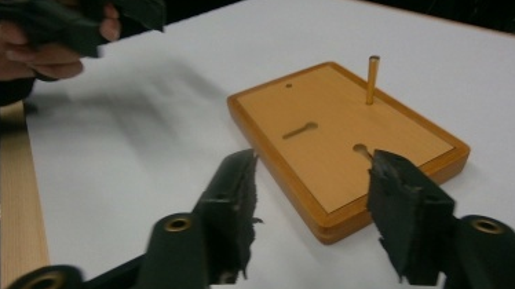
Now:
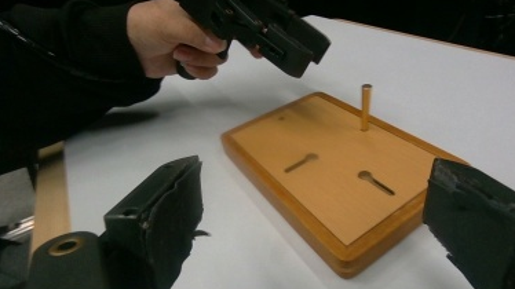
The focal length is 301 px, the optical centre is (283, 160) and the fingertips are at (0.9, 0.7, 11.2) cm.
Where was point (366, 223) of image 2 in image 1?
[351, 194]
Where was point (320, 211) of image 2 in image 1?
[307, 180]
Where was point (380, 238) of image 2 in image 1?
[361, 209]
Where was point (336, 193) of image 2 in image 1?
[326, 163]
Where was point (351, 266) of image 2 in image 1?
[330, 232]
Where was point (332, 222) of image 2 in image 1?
[319, 190]
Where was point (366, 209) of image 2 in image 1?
[354, 181]
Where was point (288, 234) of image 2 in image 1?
[279, 199]
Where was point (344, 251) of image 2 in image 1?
[325, 218]
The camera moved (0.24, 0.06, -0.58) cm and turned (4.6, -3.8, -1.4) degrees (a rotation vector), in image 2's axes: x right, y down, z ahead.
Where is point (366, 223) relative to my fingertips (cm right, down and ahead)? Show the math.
In image 1: (351, 194)
Lens distortion: small
Corrected for the turn = (351, 194) rotated by (-4.6, 3.8, 1.4) degrees = (372, 222)
Shift in x = 372 − 366 = 6 px, too small to triangulate
Depth ≈ 18.3 cm
Right of the camera = (x − centre x) × depth ÷ focal length = (366 − 283) × 18.3 ÷ 301 = 5.0 cm
Down from the camera = (y − centre y) × depth ÷ focal length = (223 − 160) × 18.3 ÷ 301 = 3.8 cm
From the fingertips = (right, down, depth) − fingertips = (5.0, 3.8, 18.3) − (0.9, 0.7, 11.2) = (4.1, 3.1, 7.1) cm
Between the fingers? no
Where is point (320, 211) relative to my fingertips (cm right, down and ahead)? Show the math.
In image 1: (307, 180)
Lens distortion: small
Corrected for the turn = (307, 180) rotated by (-4.6, 3.8, 1.4) degrees = (327, 206)
Shift in x = 327 − 320 = 7 px, too small to triangulate
Depth ≈ 19.6 cm
Right of the camera = (x − centre x) × depth ÷ focal length = (320 − 283) × 19.6 ÷ 301 = 2.4 cm
Down from the camera = (y − centre y) × depth ÷ focal length = (211 − 160) × 19.6 ÷ 301 = 3.3 cm
From the fingertips = (right, down, depth) − fingertips = (2.4, 3.3, 19.6) − (0.9, 0.7, 11.2) = (1.5, 2.6, 8.4) cm
Between the fingers? no
